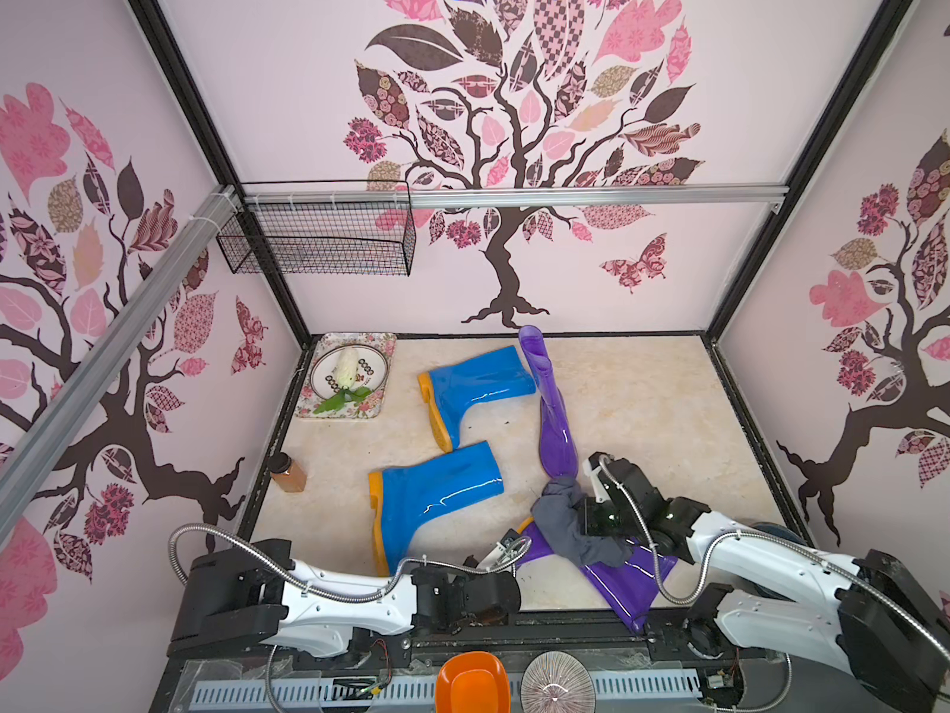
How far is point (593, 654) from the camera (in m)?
0.739
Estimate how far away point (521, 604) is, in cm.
62.4
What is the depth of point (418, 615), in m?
0.556
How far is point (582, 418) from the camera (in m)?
1.056
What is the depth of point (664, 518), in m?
0.624
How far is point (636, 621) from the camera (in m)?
0.754
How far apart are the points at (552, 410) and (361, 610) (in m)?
0.544
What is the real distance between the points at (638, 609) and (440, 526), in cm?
40.4
